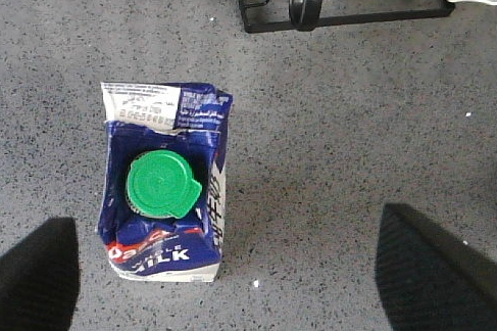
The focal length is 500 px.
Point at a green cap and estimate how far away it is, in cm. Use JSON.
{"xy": [163, 190], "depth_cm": 23.3}
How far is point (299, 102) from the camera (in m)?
0.484
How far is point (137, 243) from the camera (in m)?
0.243
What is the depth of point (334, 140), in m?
0.472
